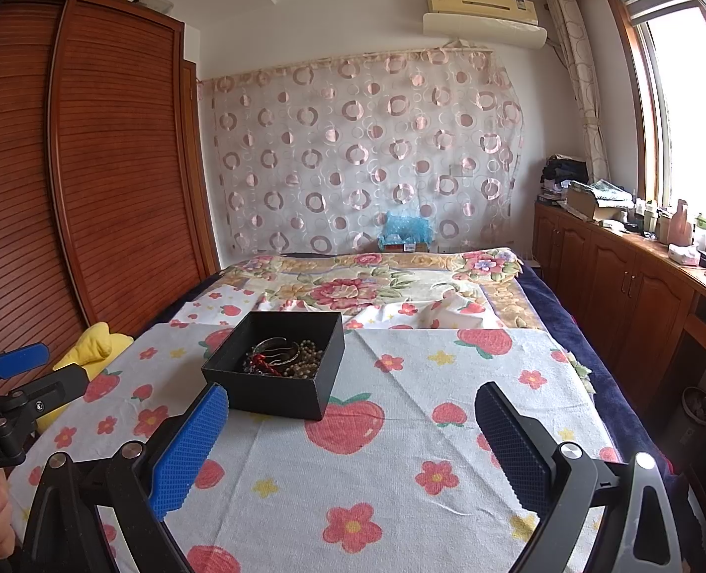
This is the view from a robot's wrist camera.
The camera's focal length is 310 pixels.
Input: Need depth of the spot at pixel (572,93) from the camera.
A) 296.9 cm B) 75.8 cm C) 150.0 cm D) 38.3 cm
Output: C
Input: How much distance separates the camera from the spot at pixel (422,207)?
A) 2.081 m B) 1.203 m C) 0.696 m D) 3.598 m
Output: A
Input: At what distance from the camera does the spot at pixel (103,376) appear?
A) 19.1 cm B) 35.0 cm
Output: B
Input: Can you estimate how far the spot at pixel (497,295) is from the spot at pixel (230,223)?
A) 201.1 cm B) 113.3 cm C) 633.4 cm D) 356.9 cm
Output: A
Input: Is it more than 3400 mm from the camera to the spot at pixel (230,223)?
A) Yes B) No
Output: B
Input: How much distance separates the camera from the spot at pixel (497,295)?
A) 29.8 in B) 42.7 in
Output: B
